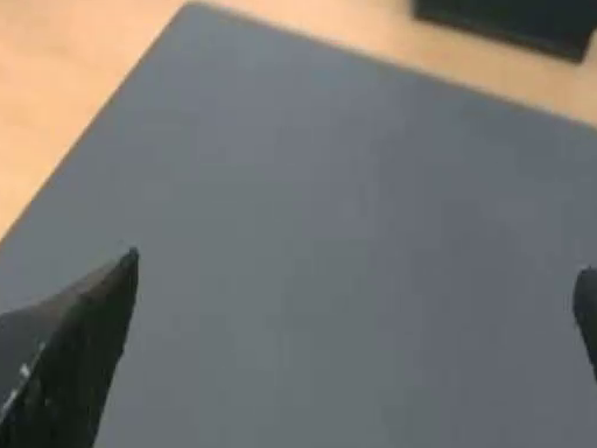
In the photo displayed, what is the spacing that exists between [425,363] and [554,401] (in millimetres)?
69

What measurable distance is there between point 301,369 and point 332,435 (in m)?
0.032

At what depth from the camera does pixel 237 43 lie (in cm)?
50.2

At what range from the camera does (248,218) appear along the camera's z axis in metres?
0.344

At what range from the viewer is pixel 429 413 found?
0.270m

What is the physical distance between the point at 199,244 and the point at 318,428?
4.35 inches

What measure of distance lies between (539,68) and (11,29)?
0.502 m

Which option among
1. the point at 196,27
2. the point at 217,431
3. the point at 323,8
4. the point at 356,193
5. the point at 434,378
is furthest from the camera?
the point at 323,8

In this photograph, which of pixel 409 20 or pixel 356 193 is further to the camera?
pixel 409 20

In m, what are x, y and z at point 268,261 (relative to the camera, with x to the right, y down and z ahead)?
(-0.017, 0.016, 0.321)

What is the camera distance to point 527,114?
0.516 m

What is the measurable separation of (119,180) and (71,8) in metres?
0.203

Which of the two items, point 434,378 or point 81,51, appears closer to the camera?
point 434,378

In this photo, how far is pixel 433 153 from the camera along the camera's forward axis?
0.438 meters

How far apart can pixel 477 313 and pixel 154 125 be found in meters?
0.229

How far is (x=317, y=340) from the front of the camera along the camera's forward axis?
28.8cm

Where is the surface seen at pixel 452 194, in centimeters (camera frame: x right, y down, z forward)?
(10.9, -1.6, 40.5)

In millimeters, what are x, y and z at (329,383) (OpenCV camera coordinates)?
(15, 57, 271)

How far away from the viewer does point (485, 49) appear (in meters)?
0.614

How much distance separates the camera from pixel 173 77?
0.443m

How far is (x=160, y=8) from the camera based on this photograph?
1.721ft

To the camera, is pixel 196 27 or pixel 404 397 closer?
pixel 404 397

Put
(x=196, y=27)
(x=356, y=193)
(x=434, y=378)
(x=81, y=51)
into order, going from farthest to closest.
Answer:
(x=196, y=27), (x=81, y=51), (x=356, y=193), (x=434, y=378)
